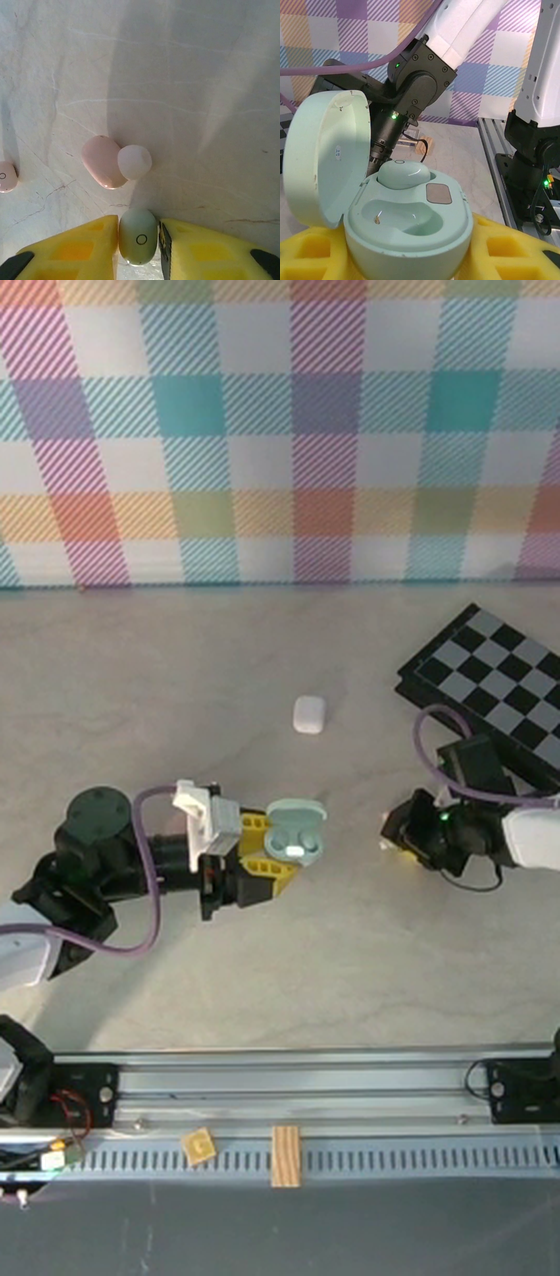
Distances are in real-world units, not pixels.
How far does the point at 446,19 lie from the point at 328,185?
0.23 m

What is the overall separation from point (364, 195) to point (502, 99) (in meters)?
0.70

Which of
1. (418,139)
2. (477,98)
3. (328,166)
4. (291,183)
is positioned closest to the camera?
(291,183)

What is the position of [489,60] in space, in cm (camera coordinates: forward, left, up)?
(65.2, -19.5, 22.4)

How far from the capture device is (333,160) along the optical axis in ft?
0.25

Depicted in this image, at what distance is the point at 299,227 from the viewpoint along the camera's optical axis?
1.057 ft

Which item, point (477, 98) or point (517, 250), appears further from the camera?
point (477, 98)

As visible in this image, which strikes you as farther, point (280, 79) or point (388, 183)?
point (280, 79)

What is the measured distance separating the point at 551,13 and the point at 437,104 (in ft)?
1.47

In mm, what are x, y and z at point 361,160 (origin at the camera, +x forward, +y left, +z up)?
(97, 25, -9)

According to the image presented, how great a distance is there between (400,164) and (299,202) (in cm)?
4.1

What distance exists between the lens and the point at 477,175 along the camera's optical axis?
47.5cm

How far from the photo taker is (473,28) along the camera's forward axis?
25.0cm

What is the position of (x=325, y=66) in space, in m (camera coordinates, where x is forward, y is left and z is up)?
(0.237, 0.100, 0.078)

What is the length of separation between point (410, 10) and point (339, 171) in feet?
2.10

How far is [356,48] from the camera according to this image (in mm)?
668

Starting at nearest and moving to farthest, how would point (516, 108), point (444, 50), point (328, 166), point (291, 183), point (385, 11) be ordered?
1. point (291, 183)
2. point (328, 166)
3. point (444, 50)
4. point (516, 108)
5. point (385, 11)

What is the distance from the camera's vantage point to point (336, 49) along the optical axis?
67.9cm

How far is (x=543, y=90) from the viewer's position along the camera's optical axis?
12.90 inches

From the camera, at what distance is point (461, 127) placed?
0.66 m

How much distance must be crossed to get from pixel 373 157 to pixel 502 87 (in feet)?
1.75

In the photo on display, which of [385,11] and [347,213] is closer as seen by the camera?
[347,213]

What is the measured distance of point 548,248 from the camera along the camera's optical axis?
63 mm
